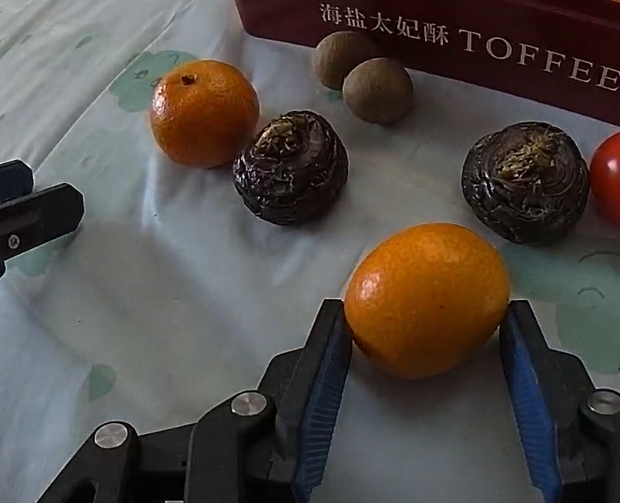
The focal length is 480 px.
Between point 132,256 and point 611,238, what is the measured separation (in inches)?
6.38

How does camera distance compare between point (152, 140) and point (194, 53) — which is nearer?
point (152, 140)

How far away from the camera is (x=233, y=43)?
0.214m

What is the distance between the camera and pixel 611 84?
0.428 ft

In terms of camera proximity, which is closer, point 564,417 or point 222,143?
point 564,417

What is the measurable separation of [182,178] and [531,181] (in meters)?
0.124

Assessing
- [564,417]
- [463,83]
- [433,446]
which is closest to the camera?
[564,417]

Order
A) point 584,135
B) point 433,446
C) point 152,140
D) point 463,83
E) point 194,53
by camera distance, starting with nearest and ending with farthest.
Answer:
1. point 433,446
2. point 584,135
3. point 463,83
4. point 152,140
5. point 194,53

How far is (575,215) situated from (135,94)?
0.653 ft

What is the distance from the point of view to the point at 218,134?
0.519 feet

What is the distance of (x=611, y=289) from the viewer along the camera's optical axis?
0.117 meters

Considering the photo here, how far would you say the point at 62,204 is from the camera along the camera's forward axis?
0.541ft

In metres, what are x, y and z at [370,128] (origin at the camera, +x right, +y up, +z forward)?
(0.022, 0.045, 0.167)

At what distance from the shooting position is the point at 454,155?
0.153m

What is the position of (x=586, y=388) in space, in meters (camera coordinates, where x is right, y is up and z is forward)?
(0.050, -0.028, 0.076)

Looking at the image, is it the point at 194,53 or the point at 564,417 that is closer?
the point at 564,417

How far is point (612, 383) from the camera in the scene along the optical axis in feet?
0.348

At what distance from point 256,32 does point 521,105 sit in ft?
0.426

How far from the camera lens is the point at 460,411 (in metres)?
0.115

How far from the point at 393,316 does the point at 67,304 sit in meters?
0.125

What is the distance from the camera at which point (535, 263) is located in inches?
5.04

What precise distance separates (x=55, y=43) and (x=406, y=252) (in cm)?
29.7

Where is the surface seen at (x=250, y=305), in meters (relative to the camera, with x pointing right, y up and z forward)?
(-0.018, -0.017, 0.144)
